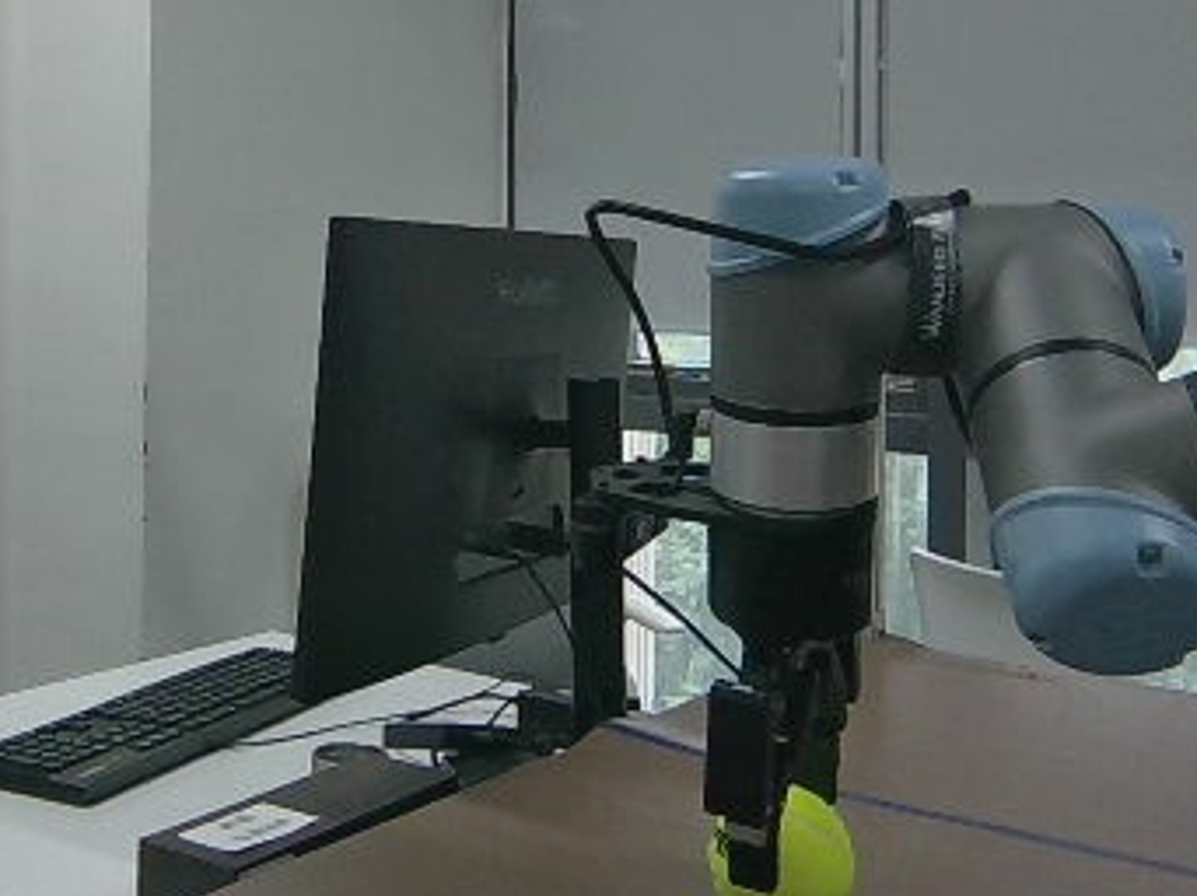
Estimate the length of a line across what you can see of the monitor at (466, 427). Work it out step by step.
True size: about 31.8 cm
Edges: (447, 657), (483, 228)
Apparent size = sqrt((483 - 447)^2 + (657 - 228)^2) = 431 px
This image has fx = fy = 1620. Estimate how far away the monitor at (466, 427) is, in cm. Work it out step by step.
Distance = focal length * true size / apparent size = 1620 * 31.8 / 431 = 119.5 cm
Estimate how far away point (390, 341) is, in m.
1.10
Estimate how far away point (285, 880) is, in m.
0.83
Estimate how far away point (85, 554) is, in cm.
250.7
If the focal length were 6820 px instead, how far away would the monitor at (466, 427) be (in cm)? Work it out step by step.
Distance = focal length * true size / apparent size = 6820 * 31.8 / 431 = 503.2 cm
